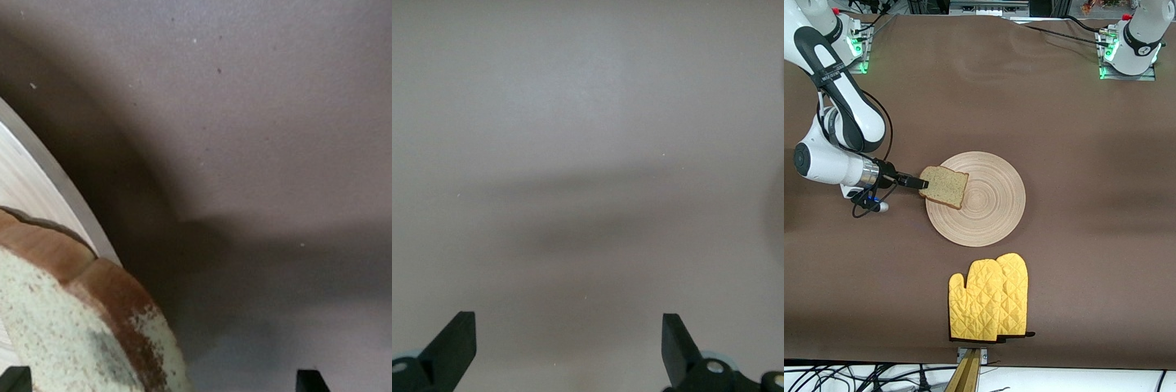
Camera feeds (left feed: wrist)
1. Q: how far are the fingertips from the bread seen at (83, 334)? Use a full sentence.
The distance from the fingertips to the bread seen at (83, 334) is 3.5 cm.
